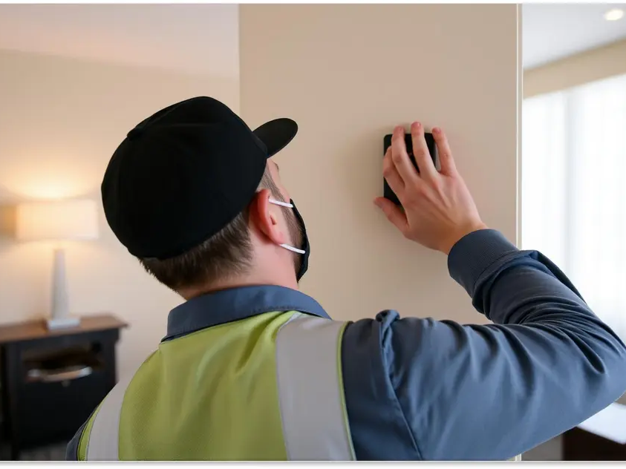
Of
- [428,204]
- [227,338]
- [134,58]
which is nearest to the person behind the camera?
[227,338]

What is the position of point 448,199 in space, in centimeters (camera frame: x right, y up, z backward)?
(17, 4, -71)

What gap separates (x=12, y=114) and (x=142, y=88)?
692 millimetres

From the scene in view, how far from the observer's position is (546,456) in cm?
270

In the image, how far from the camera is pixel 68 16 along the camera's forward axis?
2.43 m

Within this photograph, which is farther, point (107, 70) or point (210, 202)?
point (107, 70)

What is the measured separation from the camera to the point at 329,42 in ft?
2.55

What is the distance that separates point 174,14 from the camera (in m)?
2.41

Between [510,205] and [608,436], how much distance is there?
173 cm

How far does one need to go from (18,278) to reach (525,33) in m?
2.87

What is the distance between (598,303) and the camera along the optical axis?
10.1 feet

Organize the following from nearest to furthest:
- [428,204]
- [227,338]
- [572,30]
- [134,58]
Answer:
[227,338] → [428,204] → [572,30] → [134,58]

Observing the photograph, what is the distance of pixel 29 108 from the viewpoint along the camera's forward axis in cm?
303

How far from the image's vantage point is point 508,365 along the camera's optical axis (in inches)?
19.5

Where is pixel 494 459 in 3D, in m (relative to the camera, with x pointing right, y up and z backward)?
(0.17, -0.21, -0.52)

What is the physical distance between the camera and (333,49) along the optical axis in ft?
2.55

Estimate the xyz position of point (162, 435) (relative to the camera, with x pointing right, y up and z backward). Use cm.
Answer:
(-14, -19, -53)

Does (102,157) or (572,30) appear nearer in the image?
(572,30)

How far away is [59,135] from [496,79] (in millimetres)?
2908

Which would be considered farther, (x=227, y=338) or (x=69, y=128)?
(x=69, y=128)

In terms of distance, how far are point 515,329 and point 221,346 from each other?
0.91ft

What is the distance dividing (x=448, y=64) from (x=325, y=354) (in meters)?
0.45

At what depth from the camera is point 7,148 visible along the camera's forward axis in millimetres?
3012
